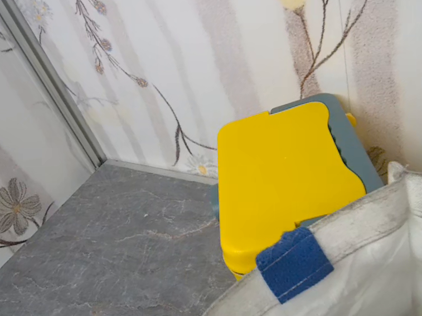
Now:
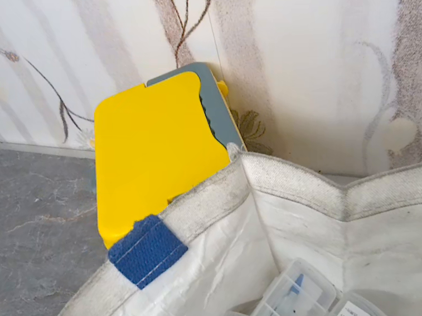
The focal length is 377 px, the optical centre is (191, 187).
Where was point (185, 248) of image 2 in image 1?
[331, 268]
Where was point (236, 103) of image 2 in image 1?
[362, 137]
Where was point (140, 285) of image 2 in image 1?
[281, 298]
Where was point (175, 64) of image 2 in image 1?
[299, 94]
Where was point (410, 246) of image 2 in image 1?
out of view
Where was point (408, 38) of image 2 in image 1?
out of view
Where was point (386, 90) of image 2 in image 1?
out of view
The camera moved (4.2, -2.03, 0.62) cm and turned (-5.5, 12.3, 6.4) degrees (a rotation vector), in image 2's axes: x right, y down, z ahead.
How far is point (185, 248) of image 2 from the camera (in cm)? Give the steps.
In image 1: (331, 268)
Lens distortion: small, but non-square pixels can throw off triangulation
Estimated depth: about 24.5 cm
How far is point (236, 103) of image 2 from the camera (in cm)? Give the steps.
In image 1: (362, 137)
Lens distortion: small, but non-square pixels can throw off triangulation
Estimated depth: about 51.6 cm
